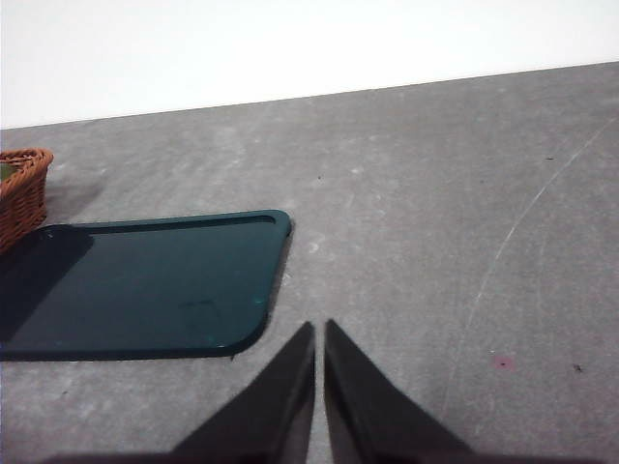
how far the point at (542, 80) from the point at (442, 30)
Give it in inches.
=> ~6.2 inches
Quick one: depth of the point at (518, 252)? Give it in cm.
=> ~31.8 centimetres
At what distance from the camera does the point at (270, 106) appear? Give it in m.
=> ~0.690 metres
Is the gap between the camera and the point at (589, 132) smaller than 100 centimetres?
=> yes
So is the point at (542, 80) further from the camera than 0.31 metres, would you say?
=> yes
